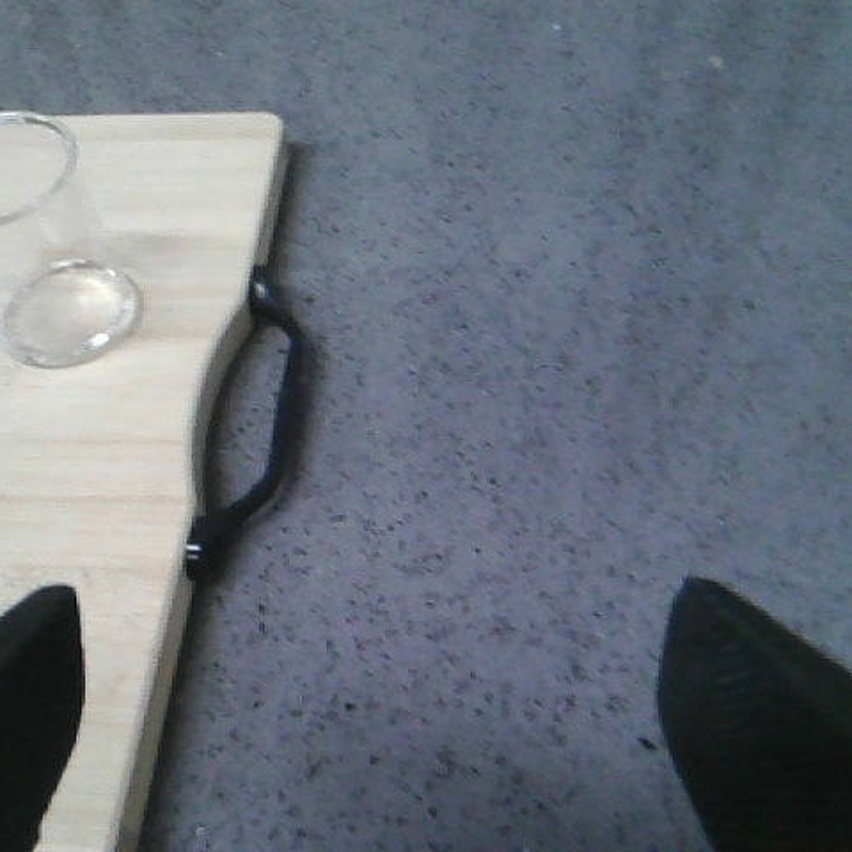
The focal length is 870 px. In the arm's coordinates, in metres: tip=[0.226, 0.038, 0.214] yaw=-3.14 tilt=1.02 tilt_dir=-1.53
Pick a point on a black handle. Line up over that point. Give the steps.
Black handle: at (212, 531)
Spot straight below the gripper: (420, 825)
Error right in the picture ≈ -0.052 m
Error up in the picture ≈ 0.070 m
Picture right, in the arm's axes = (cos(yaw), sin(yaw)) = (cos(-3.14), sin(-3.14)) = (-1.000, -0.002)
Picture up, in the arm's axes = (-sin(yaw), cos(yaw)) = (0.002, -1.000)
Move = error right * picture right + error up * picture up = -0.052 * (-1.000, -0.002) + 0.070 * (0.002, -1.000) = (0.052, -0.070) m
Goal = tip + move = (0.226, 0.038) + (0.052, -0.070) = (0.278, -0.032) m
Distance to move = sqrt(0.052^2 + (-0.070)^2) = 0.087 m
Lined up already (within 0.02 m)? 0.087 >= 0.02, so no
